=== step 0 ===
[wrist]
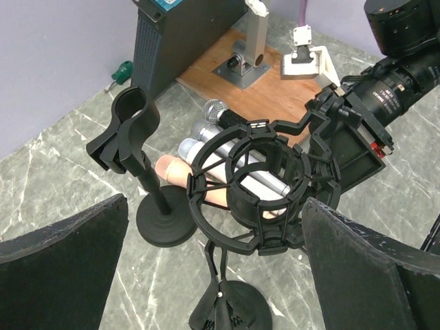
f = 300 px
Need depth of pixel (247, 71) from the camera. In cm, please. 65.5 cm
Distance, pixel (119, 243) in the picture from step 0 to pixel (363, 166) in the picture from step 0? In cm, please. 26.2 cm
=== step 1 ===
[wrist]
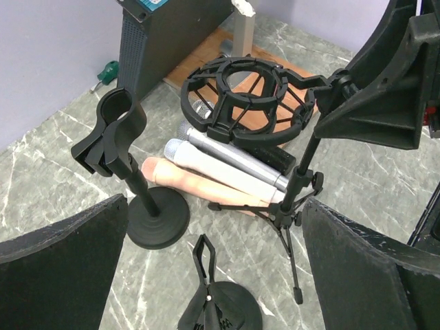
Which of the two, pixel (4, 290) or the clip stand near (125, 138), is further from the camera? The clip stand near (125, 138)
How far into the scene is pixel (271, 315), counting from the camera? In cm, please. 42.0 cm
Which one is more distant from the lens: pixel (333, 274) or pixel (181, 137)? Pixel (181, 137)
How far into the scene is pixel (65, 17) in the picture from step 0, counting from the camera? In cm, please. 55.2 cm
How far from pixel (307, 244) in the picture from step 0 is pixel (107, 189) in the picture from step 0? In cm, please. 48.4 cm
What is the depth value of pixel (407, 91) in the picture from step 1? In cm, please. 19.6 cm
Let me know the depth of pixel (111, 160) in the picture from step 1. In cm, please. 29.6 cm
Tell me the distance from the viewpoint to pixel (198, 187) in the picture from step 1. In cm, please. 50.4 cm
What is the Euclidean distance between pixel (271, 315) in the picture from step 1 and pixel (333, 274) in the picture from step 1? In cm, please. 36.3 cm
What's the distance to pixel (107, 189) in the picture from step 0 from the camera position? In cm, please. 55.3 cm
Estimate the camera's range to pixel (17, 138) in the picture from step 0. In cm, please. 61.2 cm
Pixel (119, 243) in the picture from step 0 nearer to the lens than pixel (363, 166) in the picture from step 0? Yes
